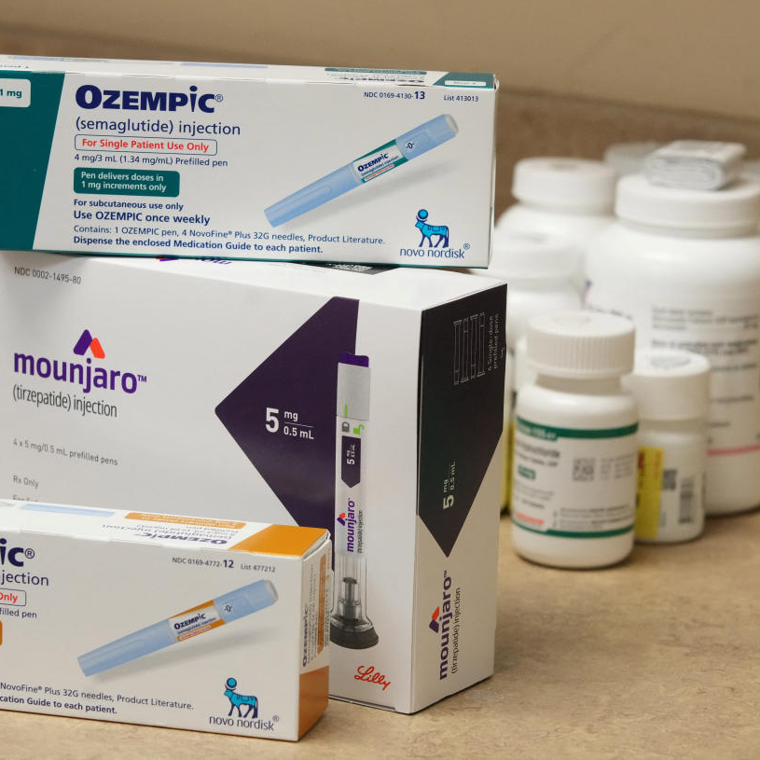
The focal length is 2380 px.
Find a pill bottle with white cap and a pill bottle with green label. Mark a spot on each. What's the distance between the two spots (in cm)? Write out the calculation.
Pill bottle with white cap: at (706, 314), depth: about 96.3 cm
Pill bottle with green label: at (576, 443), depth: about 90.5 cm
Difference across the image: about 7.8 cm
Depth difference = 96.3 - 90.5 = 5.8 cm
Total distance = sqrt(difference across the image^2 + depth difference^2) = sqrt(7.8^2 + 5.8^2) = 9.7 cm
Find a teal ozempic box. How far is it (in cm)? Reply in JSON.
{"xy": [238, 159], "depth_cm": 80.8}
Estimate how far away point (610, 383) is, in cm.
91.6
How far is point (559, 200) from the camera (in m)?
1.024
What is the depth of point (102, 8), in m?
1.148
